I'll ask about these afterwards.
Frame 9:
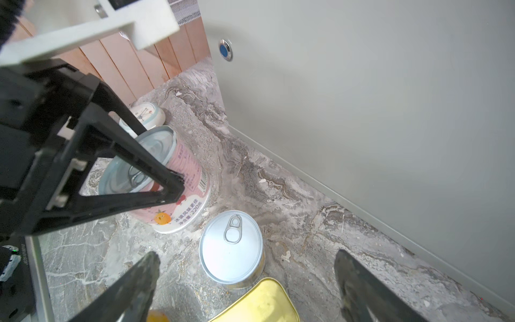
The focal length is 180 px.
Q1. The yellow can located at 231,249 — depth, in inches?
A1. 8.1

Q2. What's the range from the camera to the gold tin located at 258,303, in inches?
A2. 7.2

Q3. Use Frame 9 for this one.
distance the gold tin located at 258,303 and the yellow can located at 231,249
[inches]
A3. 2.2

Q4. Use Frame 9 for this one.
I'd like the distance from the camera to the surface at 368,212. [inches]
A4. 9.6

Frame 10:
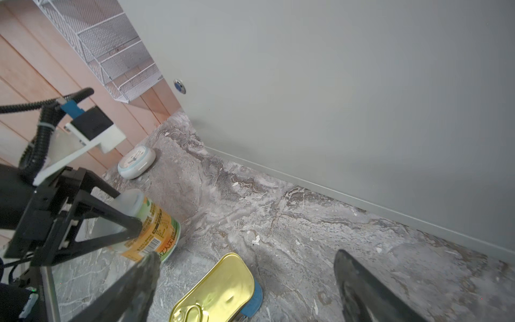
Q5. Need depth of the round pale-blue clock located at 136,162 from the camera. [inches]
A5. 19.4

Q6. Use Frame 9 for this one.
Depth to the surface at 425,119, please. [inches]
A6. 5.4

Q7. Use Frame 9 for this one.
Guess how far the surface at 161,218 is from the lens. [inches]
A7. 5.9

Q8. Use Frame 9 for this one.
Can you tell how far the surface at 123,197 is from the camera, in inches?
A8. 4.6

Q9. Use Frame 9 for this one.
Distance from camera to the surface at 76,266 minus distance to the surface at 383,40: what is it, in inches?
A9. 5.9

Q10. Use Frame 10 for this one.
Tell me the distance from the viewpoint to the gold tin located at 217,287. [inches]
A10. 8.0

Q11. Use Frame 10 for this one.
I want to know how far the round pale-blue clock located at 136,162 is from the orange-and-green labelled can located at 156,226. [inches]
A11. 12.2

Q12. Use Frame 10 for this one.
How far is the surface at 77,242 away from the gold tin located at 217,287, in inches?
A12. 6.0

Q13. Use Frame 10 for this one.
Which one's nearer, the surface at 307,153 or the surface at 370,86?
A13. surface at 370,86

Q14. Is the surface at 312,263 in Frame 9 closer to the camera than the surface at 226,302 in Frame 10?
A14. Nope.

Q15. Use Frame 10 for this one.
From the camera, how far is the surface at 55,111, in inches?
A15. 7.5

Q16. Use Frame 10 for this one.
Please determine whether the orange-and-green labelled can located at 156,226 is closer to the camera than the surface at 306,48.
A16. Nope.

